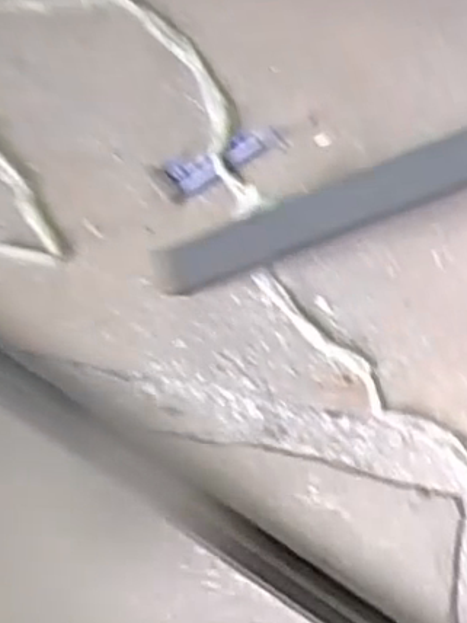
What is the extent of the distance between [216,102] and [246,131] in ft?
0.107

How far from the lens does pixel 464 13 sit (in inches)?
29.39

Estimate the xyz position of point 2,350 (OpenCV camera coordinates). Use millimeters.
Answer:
(-166, 27, 713)

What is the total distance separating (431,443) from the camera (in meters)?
0.695

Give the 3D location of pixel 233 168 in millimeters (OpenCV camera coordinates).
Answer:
(0, -110, 738)

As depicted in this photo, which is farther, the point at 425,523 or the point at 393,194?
the point at 425,523

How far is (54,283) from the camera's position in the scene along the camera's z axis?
72.6 centimetres

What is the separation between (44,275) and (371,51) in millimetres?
305

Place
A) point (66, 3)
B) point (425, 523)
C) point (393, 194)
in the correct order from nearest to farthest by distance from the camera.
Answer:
point (393, 194) < point (425, 523) < point (66, 3)

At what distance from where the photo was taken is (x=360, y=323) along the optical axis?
71.2cm

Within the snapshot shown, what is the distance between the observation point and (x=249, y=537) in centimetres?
68.7

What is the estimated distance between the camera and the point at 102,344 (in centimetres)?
71.7

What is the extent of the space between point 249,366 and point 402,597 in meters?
0.196

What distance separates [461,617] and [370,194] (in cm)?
30.6

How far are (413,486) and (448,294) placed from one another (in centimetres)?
14.4

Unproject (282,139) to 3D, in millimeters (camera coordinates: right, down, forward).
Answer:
(38, -133, 739)

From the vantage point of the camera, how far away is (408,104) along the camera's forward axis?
74.8cm

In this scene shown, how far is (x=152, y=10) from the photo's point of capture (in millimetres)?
760

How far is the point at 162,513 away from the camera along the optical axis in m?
0.684

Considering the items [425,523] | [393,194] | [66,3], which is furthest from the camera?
[66,3]

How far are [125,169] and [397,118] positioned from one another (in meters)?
0.215

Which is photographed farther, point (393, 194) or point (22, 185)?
point (22, 185)

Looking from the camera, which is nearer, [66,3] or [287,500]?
[287,500]
